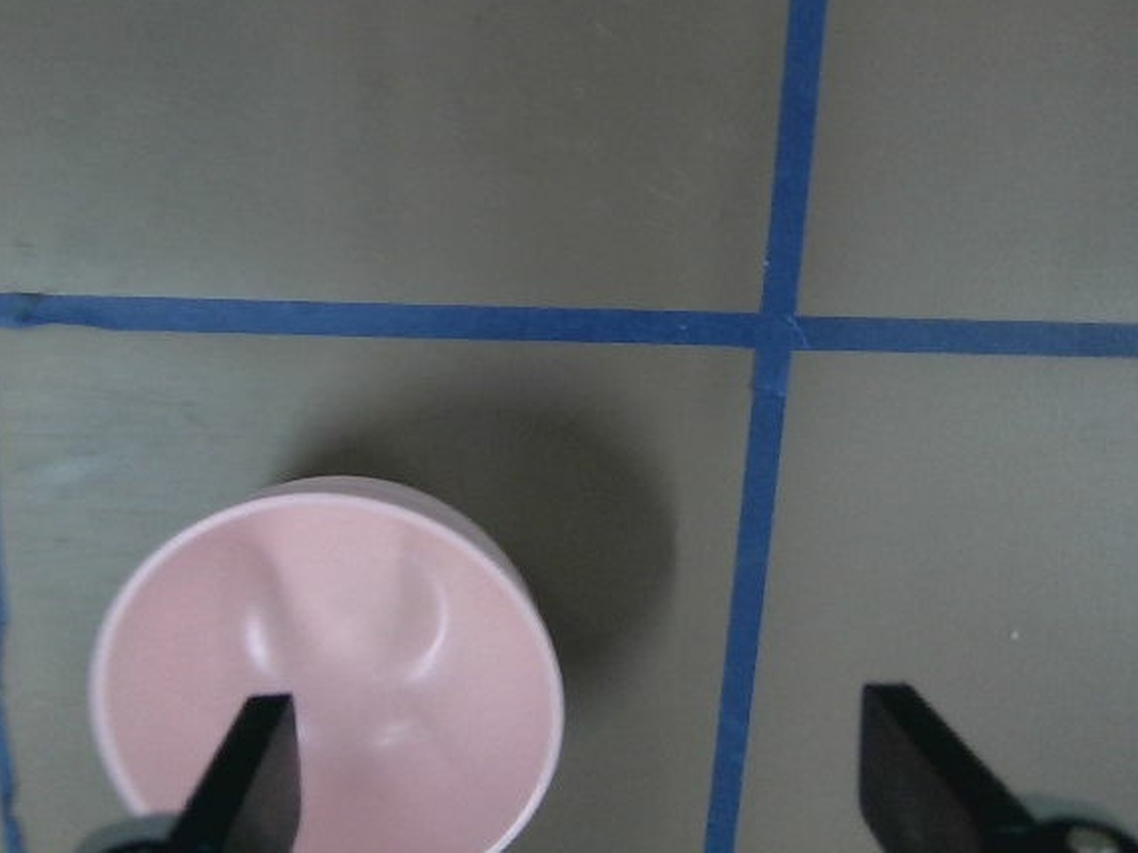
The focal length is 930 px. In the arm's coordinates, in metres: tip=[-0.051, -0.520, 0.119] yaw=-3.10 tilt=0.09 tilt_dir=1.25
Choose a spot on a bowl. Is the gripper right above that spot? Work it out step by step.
Bowl: pixel (351, 594)
Spot straight below the gripper: (557, 489)
Error right in the image ≈ -0.063 m
Error up in the image ≈ -0.031 m
Image right, in the arm's axes = (cos(yaw), sin(yaw)) = (cos(-3.10), sin(-3.10)) = (-0.999, -0.042)
Image up, in the arm's axes = (-sin(yaw), cos(yaw)) = (0.042, -0.999)
Move = error right * image right + error up * image up = -0.063 * (-0.999, -0.042) + (-0.031) * (0.042, -0.999) = (0.062, 0.034) m
Goal = tip + move = (-0.051, -0.520) + (0.062, 0.034) = (0.011, -0.486) m
Distance to move = sqrt(0.062^2 + 0.034^2) = 0.071 m
Lined up (within 0.02 m)? 0.071 >= 0.02, so no
